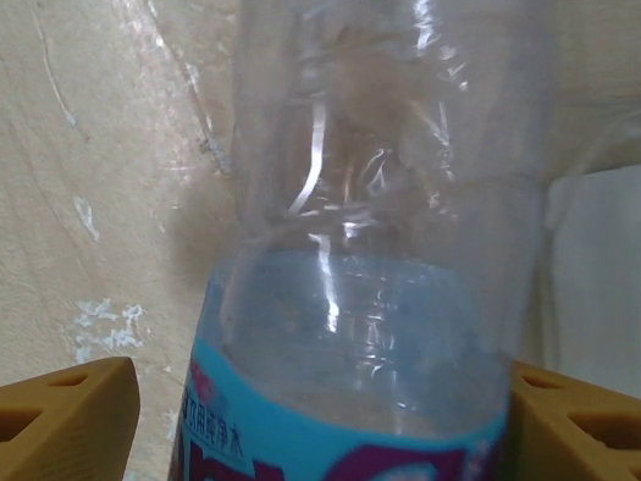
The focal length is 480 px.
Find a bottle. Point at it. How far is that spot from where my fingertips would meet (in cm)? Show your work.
Where the fingertips would meet: at (303, 379), depth ≈ 9.4 cm
Bottle: at (360, 319), depth ≈ 6.8 cm
Ahead = object depth - fingertip depth = 6.8 - 9.4 = -2.6 cm
Right of the fingertips ≈ 0.8 cm
Down from the fingertips ≈ -1.8 cm
Total distance = sqrt(ahead^2 + right^2 + down^2) = sqrt((-2.6)^2 + 0.8^2 + (-1.8)^2) = 3.3 cm
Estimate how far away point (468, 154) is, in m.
0.10
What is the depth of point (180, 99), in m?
0.11
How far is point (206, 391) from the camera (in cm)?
6.8
